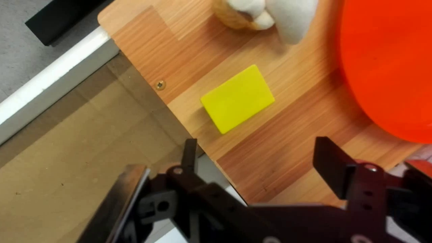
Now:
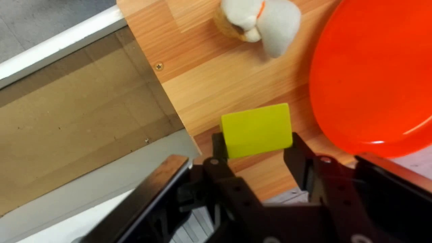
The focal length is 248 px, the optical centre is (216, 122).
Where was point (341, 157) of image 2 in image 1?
[397, 149]
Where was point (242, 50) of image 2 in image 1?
[252, 46]
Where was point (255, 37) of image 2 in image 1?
[268, 22]
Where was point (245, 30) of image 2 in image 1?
[255, 16]
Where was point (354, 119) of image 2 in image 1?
[403, 99]
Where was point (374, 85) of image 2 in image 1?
[417, 54]
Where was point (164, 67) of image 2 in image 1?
[166, 84]
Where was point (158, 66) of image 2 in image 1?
[159, 84]
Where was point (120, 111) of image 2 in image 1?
[127, 151]
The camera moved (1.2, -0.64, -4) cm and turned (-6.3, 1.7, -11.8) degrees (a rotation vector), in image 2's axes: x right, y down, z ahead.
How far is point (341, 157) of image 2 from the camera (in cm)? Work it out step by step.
Match in image 1: (397, 149)
Lens distortion: small
Corrected for the turn = (397, 149) rotated by (6.3, -1.7, 11.8) degrees = (377, 156)
Disparity in x = 377 - 341 = 36 px
Pixels from centre = 377 - 216 = 161 px
Depth = (focal length * move right - pixels from centre * move ahead) / disparity = (248 * 1.2 - 161 * (-4)) / 36 = (297.6 - (-644)) / 36 = 941.6 / 36 = 26.2 cm
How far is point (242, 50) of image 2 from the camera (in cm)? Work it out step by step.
Match in image 1: (252, 46)
Lens distortion: small
Corrected for the turn = (252, 46) rotated by (6.3, -1.7, 11.8) degrees = (264, 24)
Disparity in y = 24 - 50 = -26 px
Pixels from centre = 24 - 122 = -98 px
Depth = (focal length * move down - pixels from centre * move ahead) / disparity = (248 * (-0.64) - (-98) * (-4)) / (-26) = (-158.72 - 392) / (-26) = -550.72 / (-26) = 21.2 cm
